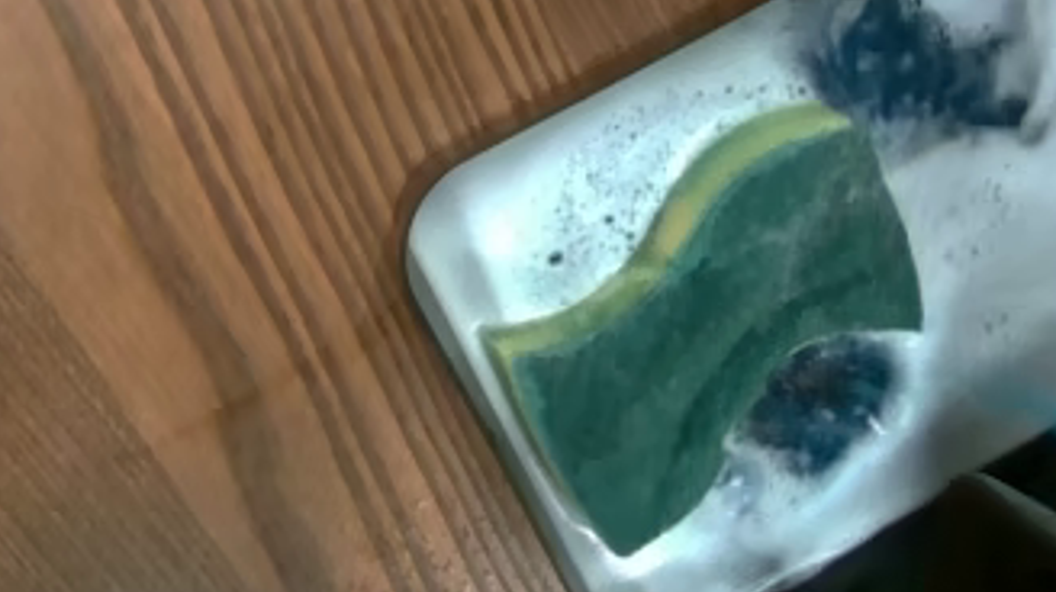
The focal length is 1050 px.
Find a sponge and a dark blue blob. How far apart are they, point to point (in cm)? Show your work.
Sponge: pixel (771, 265), depth ≈ 26.5 cm
Dark blue blob: pixel (893, 69), depth ≈ 29.3 cm
Gap in the image plane ≈ 6.9 cm
Depth gap = 29.3 - 26.5 = 2.8 cm
Distance = √(gap in the image plane² + depth gap²) = √(6.9² + 2.8²) = 7.4 cm
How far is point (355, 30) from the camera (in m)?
0.269
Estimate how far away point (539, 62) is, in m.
0.280
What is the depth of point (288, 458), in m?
0.288
